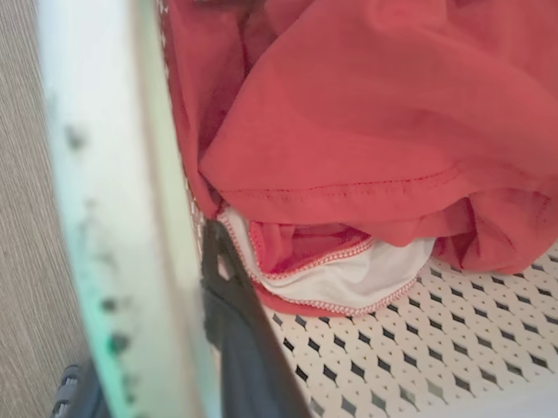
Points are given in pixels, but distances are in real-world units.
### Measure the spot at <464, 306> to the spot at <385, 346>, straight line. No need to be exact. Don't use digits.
forty-seven millimetres

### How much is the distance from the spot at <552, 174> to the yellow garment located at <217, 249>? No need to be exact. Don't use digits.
not in frame

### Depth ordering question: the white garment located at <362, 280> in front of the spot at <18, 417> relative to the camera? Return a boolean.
true

